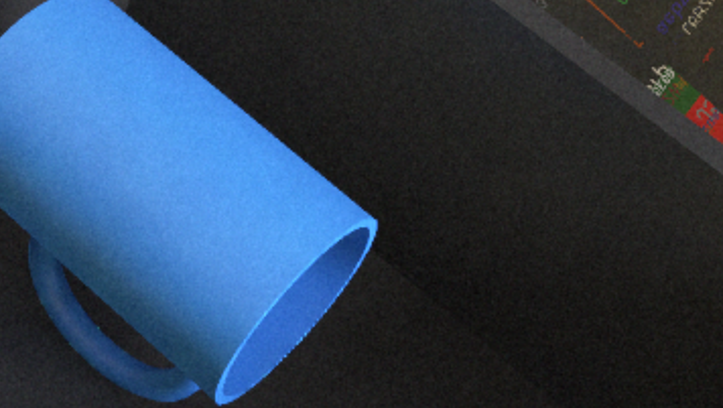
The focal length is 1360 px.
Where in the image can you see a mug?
(151,199)

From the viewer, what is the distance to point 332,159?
496mm

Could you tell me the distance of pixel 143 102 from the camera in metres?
0.361

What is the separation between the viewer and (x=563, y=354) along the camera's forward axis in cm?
47.5

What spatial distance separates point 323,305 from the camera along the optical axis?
406mm

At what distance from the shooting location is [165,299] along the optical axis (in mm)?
353
